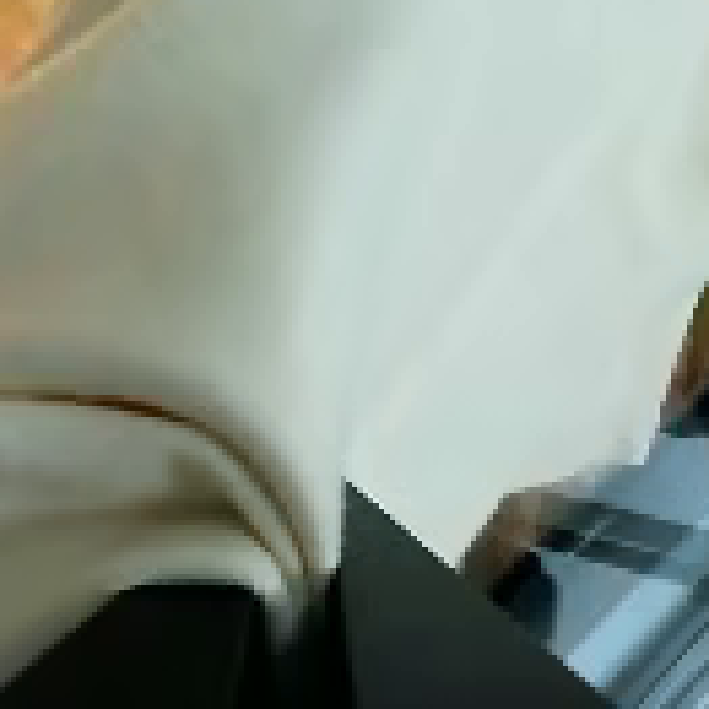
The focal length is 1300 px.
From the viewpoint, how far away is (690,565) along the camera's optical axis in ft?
1.75

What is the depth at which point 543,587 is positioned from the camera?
0.47 m

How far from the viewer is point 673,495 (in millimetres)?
514

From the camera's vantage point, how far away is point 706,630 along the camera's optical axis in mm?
587

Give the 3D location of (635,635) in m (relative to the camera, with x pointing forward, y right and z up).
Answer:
(0.511, 0.109, -0.109)

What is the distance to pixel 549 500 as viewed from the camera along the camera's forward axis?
0.45 m

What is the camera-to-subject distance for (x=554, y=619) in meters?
0.47

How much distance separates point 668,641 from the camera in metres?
0.57

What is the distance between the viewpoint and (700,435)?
525 mm

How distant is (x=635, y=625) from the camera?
505 millimetres
